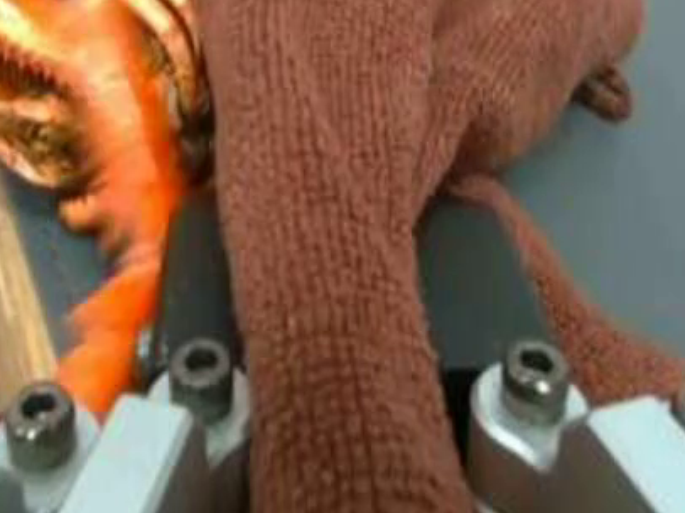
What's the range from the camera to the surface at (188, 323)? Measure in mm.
Maybe 105 mm.
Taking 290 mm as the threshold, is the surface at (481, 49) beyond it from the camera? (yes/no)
no
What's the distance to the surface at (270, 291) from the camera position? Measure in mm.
The depth is 96 mm.
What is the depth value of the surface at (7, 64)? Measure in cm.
I'd estimate 14.1 cm.
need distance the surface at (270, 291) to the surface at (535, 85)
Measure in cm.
It's about 7.4 cm.
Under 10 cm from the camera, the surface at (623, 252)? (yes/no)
no
